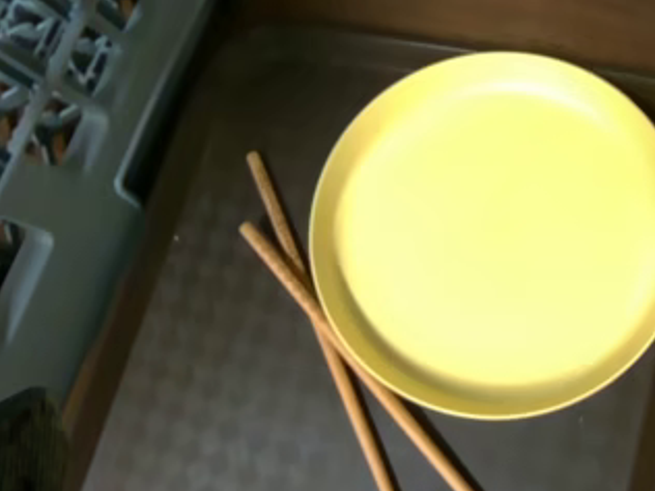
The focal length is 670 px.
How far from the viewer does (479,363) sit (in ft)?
1.081

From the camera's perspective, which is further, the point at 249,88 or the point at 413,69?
the point at 249,88

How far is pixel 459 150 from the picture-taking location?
0.357 metres

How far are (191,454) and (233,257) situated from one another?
0.107 meters

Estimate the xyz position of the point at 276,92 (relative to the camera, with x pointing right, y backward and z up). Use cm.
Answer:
(-3.0, -40.8, 9.3)

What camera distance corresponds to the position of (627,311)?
1.017ft

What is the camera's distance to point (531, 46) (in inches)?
14.21

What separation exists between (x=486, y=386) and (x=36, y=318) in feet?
0.779

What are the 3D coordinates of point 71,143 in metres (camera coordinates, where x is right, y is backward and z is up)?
(-0.134, -0.365, 0.054)

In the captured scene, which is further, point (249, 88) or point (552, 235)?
point (249, 88)

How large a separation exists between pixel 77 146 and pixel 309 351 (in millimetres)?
164

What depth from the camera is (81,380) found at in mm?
409

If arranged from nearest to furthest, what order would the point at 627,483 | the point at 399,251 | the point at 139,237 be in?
1. the point at 627,483
2. the point at 399,251
3. the point at 139,237

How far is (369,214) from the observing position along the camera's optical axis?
0.366 meters

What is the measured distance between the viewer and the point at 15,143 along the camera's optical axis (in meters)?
0.334

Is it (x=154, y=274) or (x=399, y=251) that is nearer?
(x=399, y=251)

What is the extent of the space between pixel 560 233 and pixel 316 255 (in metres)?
0.126

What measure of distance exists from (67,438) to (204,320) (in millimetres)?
105

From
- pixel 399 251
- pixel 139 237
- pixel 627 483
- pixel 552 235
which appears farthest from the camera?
pixel 139 237

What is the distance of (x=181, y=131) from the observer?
41.6 cm

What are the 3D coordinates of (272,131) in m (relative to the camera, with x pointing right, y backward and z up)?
(-0.032, -0.402, 0.068)

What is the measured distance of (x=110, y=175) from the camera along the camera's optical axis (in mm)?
387

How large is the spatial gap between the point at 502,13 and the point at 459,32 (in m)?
0.027
